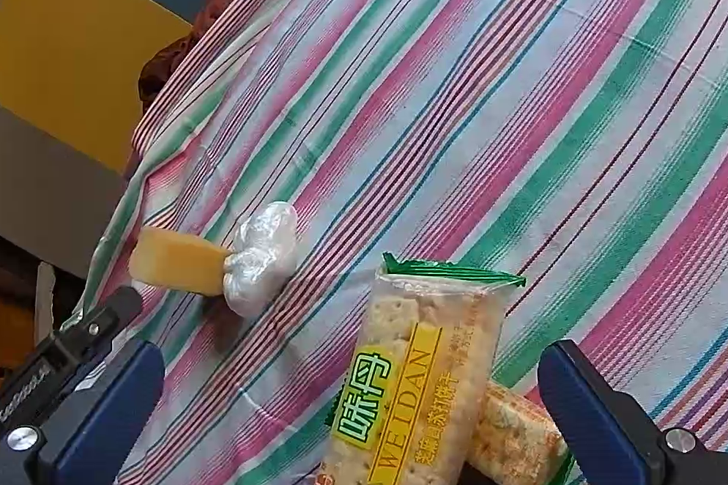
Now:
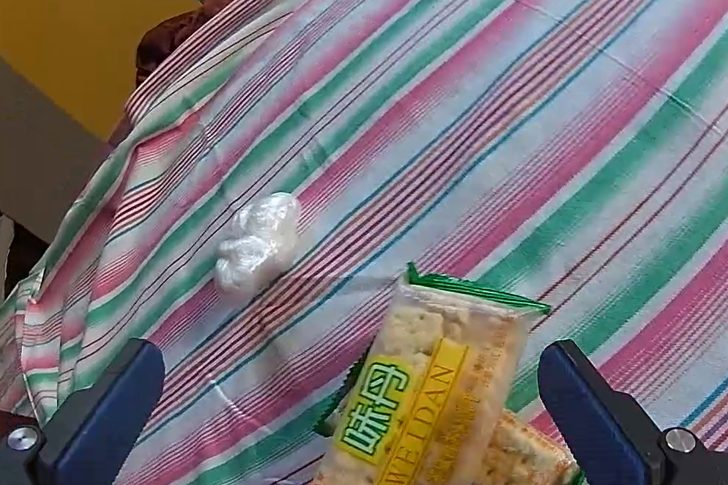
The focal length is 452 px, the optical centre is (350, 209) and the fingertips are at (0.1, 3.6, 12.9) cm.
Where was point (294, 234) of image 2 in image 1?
[293, 239]
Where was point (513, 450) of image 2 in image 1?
[503, 425]
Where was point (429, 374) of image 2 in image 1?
[408, 359]
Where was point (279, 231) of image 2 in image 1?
[275, 239]
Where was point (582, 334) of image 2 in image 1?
[568, 300]
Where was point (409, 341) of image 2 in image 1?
[389, 329]
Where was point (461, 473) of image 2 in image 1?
[449, 452]
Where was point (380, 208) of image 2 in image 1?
[367, 201]
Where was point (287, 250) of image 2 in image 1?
[286, 257]
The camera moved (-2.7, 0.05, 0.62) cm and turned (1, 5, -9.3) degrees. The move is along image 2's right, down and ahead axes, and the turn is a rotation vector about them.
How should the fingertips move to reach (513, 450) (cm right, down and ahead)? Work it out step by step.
Same point in image 1: (503, 425)
Lens distortion: too large to triangulate
Estimated depth ≈ 12.8 cm
Right of the camera ≈ 5.4 cm
Down from the camera ≈ 8.0 cm
From the fingertips = (right, down, depth) − fingertips = (5.4, 8.0, 12.8) − (0.1, 3.6, 12.9) = (5.3, 4.4, -0.1) cm
Between the fingers? no
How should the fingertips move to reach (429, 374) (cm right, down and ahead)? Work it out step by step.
Same point in image 1: (408, 359)
Lens distortion: small
With the camera's turn undone = (408, 359) rotated by (-1, -5, 9.3) degrees = (343, 371)
Shift in x = 343 − 429 = -86 px
Pixels from centre = 343 − 350 = -7 px
Depth = (focal length × move right − pixels from centre × move ahead) / shift = (452 × (-2.7) − (-7) × 0.62) / (-86) = (-1220.4 − (-4.34)) / (-86) = -1216.06 / (-86) = 14.1 cm
Right of the camera ≈ 2.6 cm
Down from the camera ≈ 5.5 cm
From the fingertips = (right, down, depth) − fingertips = (2.6, 5.5, 14.1) − (0.1, 3.6, 12.9) = (2.5, 1.9, 1.2) cm
Between the fingers? no
